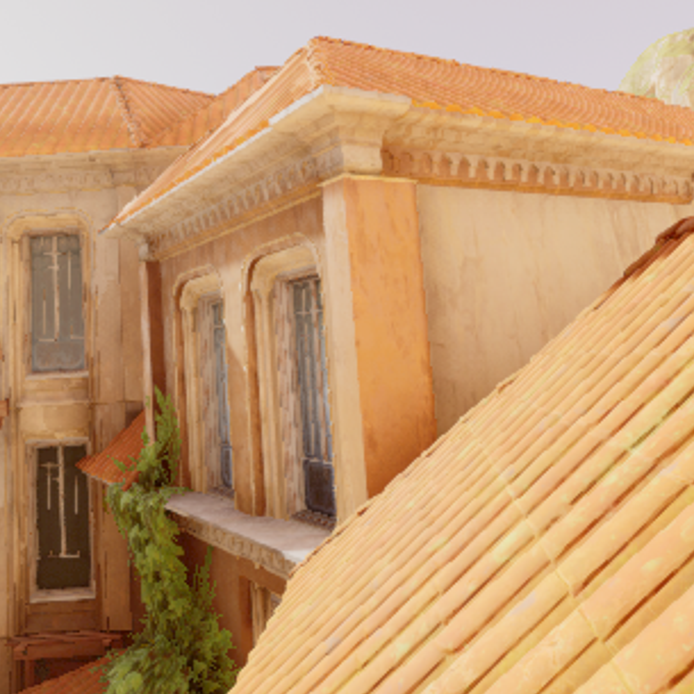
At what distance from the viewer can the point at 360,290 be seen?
6339mm

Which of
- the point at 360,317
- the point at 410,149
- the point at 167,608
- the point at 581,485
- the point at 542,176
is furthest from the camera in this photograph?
the point at 167,608

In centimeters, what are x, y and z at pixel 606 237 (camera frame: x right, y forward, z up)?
(287, 849, 128)

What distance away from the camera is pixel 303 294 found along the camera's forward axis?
319 inches

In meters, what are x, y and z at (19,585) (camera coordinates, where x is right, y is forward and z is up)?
(-5.78, 12.66, -4.13)

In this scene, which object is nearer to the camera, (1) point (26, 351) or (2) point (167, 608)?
(2) point (167, 608)

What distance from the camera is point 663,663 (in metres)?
1.25

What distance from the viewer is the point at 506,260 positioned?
24.9 feet

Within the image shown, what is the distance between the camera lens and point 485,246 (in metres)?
7.43

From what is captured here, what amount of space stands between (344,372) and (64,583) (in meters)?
9.19

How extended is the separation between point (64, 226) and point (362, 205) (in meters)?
8.48

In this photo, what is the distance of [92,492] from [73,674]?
282cm

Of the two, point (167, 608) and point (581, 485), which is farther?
point (167, 608)

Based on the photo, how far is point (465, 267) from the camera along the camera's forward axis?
7254mm

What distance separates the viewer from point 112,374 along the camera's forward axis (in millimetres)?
12671

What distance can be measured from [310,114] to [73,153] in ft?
25.3

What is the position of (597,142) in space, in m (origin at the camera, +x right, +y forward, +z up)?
(2.58, 7.78, 2.18)

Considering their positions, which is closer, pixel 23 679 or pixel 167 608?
pixel 167 608

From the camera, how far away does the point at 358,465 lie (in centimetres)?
635

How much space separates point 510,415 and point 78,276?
1081cm

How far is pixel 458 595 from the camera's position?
2335 millimetres

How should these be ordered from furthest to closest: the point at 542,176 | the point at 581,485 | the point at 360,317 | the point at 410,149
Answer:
the point at 542,176 → the point at 410,149 → the point at 360,317 → the point at 581,485

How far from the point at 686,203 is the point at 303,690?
8.38 m
